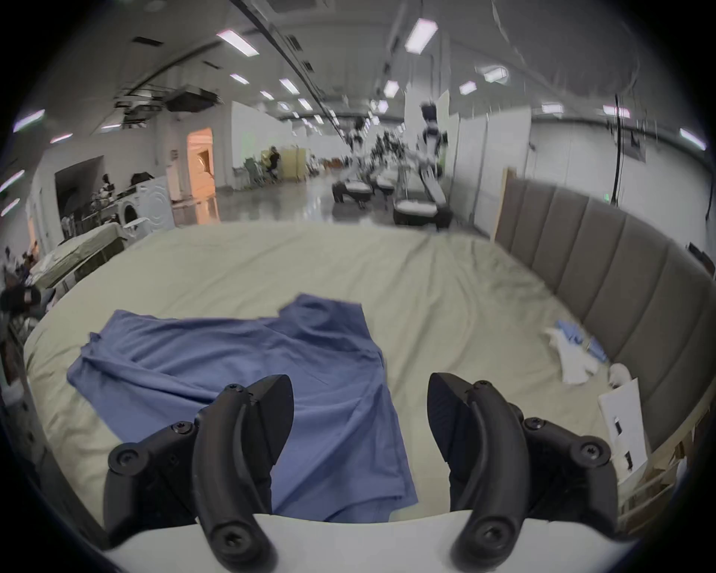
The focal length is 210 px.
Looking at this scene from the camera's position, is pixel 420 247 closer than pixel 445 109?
Yes

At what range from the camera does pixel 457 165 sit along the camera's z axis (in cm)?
324.3

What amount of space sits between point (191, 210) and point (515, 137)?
6199 mm

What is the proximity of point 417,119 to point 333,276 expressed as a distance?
607.5cm

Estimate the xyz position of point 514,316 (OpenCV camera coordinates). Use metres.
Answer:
(0.378, 0.071, 0.420)

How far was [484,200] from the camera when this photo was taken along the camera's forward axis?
2550 millimetres

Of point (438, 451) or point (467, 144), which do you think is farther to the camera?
point (467, 144)

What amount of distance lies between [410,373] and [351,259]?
388 mm

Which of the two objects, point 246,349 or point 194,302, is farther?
point 194,302

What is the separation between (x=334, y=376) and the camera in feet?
0.915

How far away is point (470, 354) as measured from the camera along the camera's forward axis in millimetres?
327

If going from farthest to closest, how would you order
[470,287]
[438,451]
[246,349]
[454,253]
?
[454,253] → [470,287] → [246,349] → [438,451]

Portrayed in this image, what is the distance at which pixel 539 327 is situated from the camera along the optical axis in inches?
15.12

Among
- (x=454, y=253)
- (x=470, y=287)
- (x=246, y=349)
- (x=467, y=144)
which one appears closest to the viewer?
(x=246, y=349)

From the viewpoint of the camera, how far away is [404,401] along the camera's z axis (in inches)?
10.02

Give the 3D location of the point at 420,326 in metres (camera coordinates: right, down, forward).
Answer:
(0.118, 0.075, 0.382)

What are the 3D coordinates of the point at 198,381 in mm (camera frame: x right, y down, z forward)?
(-233, 139, 235)

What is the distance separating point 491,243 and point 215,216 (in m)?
4.223

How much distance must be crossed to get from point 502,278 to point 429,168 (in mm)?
2030

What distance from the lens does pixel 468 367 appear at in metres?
0.303

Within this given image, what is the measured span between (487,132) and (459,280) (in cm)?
317.8

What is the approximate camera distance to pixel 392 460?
0.608 feet

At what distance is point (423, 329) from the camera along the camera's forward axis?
0.377 m
